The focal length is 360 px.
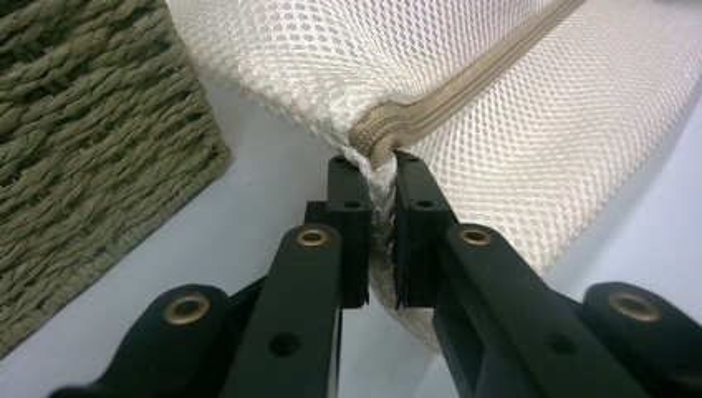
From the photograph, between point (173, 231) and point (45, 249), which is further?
point (173, 231)

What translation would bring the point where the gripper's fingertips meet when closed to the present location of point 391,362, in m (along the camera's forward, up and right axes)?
(0.019, -0.062, 0.010)

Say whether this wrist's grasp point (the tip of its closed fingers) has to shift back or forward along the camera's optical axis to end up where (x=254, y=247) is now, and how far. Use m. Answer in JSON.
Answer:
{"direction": "forward", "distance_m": 0.039}

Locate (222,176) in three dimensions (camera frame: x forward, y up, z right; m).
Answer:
(0.163, 0.010, -0.058)

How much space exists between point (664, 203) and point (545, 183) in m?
0.07

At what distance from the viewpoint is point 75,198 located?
0.11 m

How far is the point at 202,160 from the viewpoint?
5.77 inches

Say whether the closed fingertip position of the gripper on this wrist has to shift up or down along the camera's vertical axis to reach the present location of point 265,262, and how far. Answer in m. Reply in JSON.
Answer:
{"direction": "down", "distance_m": 0.030}

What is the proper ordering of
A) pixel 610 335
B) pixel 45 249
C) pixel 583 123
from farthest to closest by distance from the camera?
pixel 583 123 > pixel 45 249 > pixel 610 335

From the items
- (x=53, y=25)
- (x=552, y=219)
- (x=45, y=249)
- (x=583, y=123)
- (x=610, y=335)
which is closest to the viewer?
(x=610, y=335)

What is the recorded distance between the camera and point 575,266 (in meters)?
0.15

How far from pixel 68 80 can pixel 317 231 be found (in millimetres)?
81

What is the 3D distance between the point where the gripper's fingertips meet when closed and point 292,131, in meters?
0.08

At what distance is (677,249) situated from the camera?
0.503ft

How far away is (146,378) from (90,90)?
0.09 metres

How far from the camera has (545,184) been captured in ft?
0.47

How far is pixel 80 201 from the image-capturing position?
115mm

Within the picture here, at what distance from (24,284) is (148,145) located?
57mm

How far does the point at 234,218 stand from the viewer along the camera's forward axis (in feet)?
0.50

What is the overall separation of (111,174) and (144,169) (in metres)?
0.01

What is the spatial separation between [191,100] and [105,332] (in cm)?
8.8

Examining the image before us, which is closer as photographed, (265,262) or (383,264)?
(383,264)

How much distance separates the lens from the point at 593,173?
148 mm

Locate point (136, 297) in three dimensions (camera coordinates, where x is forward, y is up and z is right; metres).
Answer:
(0.134, -0.037, -0.080)

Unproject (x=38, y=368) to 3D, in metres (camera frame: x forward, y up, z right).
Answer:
(0.120, -0.057, -0.105)

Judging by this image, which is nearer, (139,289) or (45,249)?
(45,249)

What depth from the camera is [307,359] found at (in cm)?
4.6
